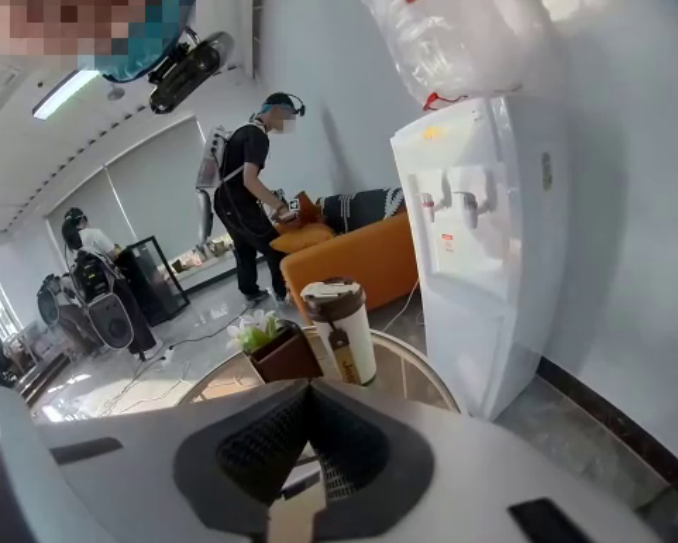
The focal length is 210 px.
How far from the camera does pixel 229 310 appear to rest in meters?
1.935

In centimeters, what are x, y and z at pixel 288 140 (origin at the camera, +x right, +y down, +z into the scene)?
(-61.8, -170.3, 244.2)

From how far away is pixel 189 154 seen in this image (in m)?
2.482

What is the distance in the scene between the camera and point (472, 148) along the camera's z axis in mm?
305

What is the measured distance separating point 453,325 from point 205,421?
0.626m

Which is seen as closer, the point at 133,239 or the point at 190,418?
the point at 190,418

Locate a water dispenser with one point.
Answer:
(471, 233)

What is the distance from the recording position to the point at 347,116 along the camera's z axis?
115.0 cm

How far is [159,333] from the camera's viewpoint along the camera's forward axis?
1.879m

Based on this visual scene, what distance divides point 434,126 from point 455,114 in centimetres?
5.3

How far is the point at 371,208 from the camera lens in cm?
123.6

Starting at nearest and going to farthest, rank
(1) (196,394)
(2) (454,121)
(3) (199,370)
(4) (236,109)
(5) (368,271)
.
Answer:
(2) (454,121)
(1) (196,394)
(5) (368,271)
(3) (199,370)
(4) (236,109)

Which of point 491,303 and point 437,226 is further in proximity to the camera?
point 437,226

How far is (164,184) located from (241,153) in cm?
236.8

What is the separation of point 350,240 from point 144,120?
12.311 ft

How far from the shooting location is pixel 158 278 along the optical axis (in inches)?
84.12

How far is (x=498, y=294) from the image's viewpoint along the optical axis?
40.2cm

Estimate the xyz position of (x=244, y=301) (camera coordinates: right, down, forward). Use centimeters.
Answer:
(-98.7, 31.0, 206.1)
